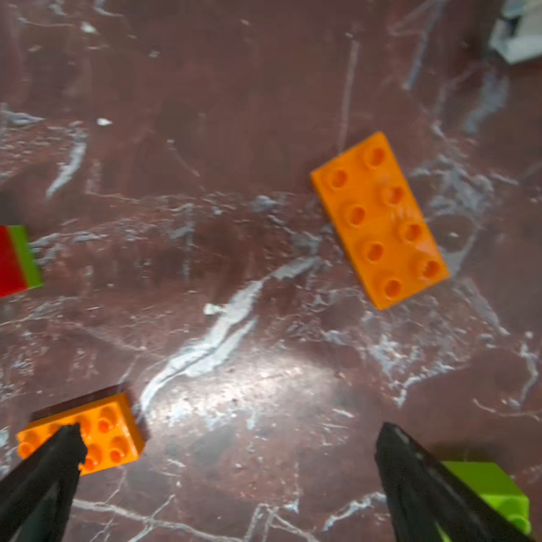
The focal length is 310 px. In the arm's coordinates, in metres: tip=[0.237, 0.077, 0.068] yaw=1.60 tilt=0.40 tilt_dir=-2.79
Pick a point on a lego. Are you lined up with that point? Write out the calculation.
Lego: pixel (362, 187)
Where the gripper would land: (245, 361)
Offset right in the picture ≈ 0.049 m
Offset up in the picture ≈ 0.079 m
Picture right, in the arm's axes = (cos(yaw), sin(yaw)) = (cos(1.60), sin(1.60)) = (-0.029, 1.000)
Picture up, in the arm's axes = (-sin(yaw), cos(yaw)) = (-1.000, -0.029)
Move = offset right × picture right + offset up × picture up = 0.049 × (-0.029, 1.000) + 0.079 × (-1.000, -0.029) = (-0.080, 0.047) m
Goal = tip + move = (0.237, 0.077) + (-0.080, 0.047) = (0.157, 0.124) m
Length of the move = √((-0.080)² + 0.047²) = 0.093 m
Lined up (within 0.02 m)? 0.093 ≥ 0.02, so no
